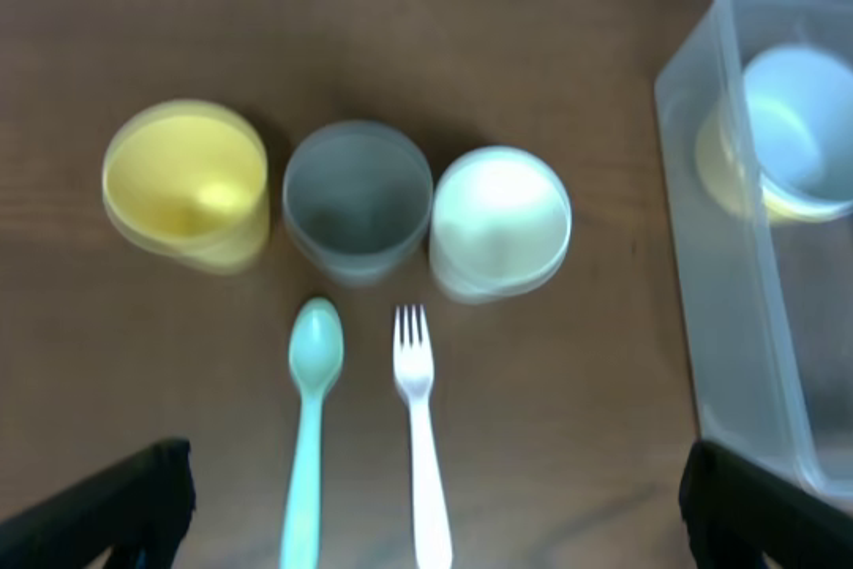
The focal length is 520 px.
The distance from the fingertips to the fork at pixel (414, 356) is 23.7 cm.
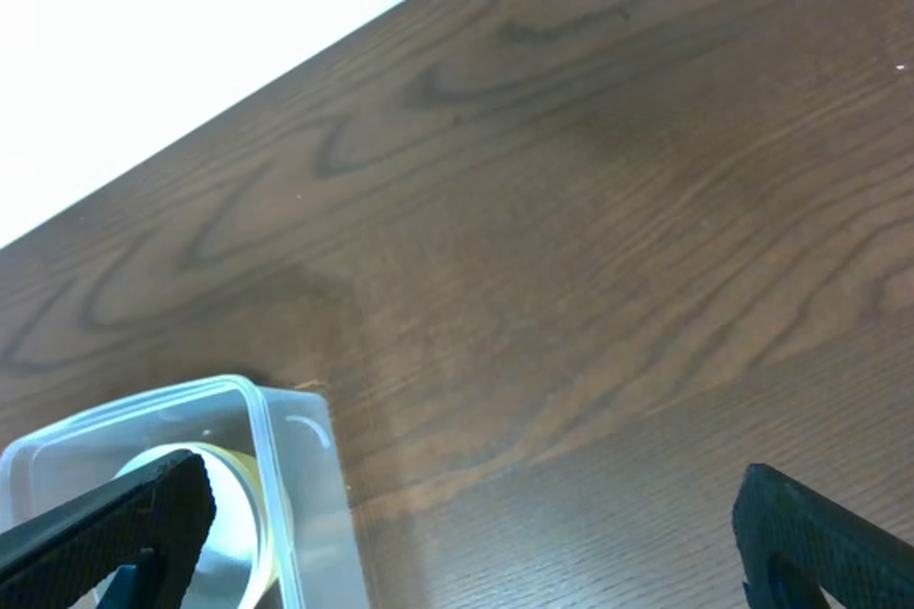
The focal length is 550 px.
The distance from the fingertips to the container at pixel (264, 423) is 22.2 cm.
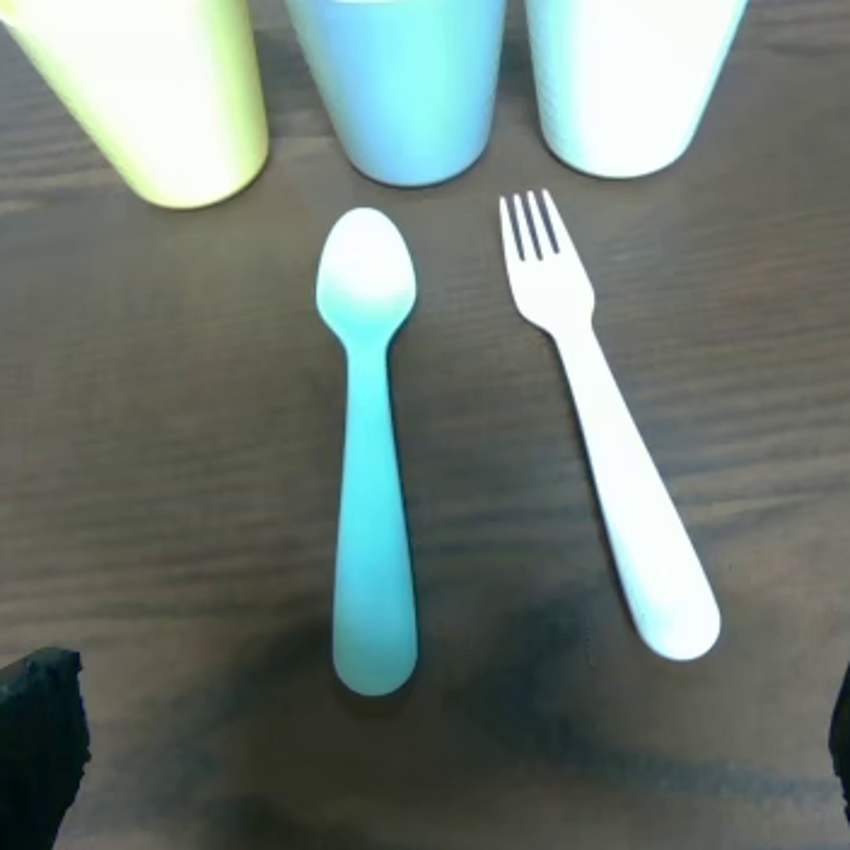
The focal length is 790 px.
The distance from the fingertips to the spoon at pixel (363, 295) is 18.3 cm.
